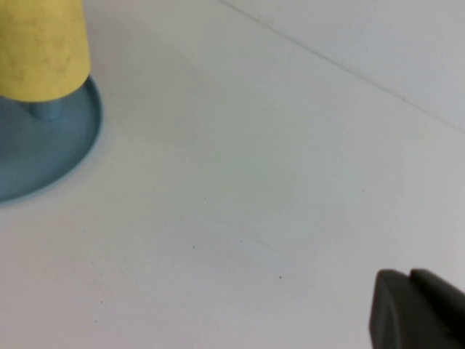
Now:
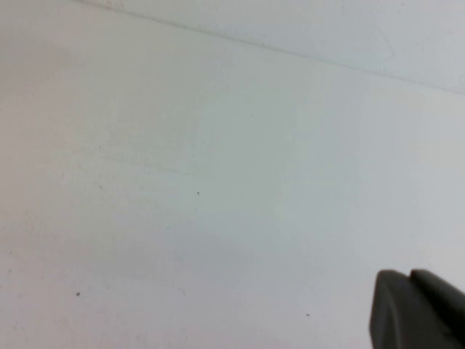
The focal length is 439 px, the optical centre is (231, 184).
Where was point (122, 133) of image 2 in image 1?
[229, 184]
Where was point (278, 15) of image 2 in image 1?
[430, 75]
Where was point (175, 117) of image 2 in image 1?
[284, 176]
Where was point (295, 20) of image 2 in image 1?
[447, 85]
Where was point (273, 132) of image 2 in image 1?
[378, 218]
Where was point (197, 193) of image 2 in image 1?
[280, 275]
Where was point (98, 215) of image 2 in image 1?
[183, 277]
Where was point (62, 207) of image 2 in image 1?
[154, 259]
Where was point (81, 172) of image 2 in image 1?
[181, 223]
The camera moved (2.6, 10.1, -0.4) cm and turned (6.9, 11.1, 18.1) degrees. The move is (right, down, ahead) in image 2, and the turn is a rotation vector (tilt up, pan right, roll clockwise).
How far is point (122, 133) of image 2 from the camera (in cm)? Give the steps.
In image 1: (229, 184)
Lens distortion: small
Corrected for the turn = (229, 184) rotated by (-6.9, -11.1, -18.1) degrees = (152, 251)
Disparity in y = 251 - 133 = 118 px
Pixels from centre = 251 - 184 = 67 px
Depth = (focal length * move down - pixels from centre * move ahead) / disparity = (439 * 10.1 - 67 * (-0.4)) / 118 = (4433.9 - (-26.8)) / 118 = 4460.7 / 118 = 37.8 cm
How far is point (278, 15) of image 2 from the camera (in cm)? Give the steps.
In image 1: (430, 75)
Lens distortion: small
Corrected for the turn = (430, 75) rotated by (-6.9, -11.1, -18.1) degrees = (301, 95)
Disparity in y = 95 - 15 = 80 px
Pixels from centre = 95 - 184 = -89 px
Depth = (focal length * move down - pixels from centre * move ahead) / disparity = (439 * 10.1 - (-89) * (-0.4)) / 80 = (4433.9 - 35.6) / 80 = 4398.3 / 80 = 55.0 cm
